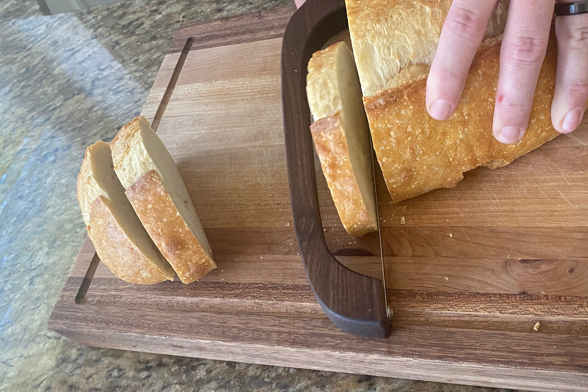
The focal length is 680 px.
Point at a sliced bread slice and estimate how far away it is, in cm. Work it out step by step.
Pixel: (342, 135)
Edge pixels: (326, 48), (360, 234)
Apparent size = √((360 − 326)² + (234 − 48)²) = 189 px
Real size ≈ 13.7 cm
Distance = focal length × real size ÷ apparent size = 680 × 13.7 ÷ 189 = 49.3 cm
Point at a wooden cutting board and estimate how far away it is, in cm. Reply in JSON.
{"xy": [448, 255], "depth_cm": 48.4}
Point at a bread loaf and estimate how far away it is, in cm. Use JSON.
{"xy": [404, 79], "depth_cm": 46.9}
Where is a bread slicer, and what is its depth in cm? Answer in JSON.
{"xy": [316, 255], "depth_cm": 46.5}
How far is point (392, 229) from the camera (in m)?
0.508
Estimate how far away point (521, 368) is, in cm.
42.1
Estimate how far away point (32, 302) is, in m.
0.601
